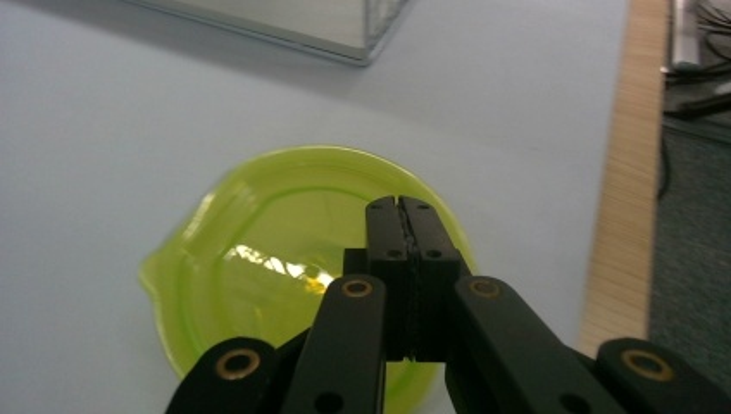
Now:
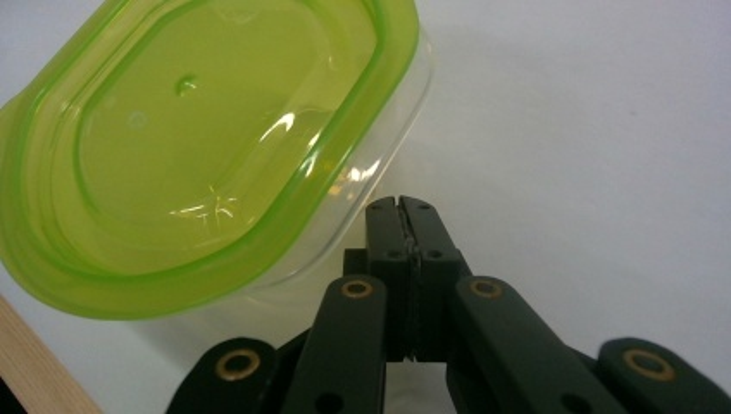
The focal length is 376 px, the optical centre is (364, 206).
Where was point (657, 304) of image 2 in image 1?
hidden
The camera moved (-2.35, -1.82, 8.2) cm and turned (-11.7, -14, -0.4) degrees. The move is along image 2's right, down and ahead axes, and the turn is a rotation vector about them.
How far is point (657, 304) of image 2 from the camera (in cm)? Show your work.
Same point in image 1: hidden, so can't triangulate
Depth by eye ≈ 11.3 cm
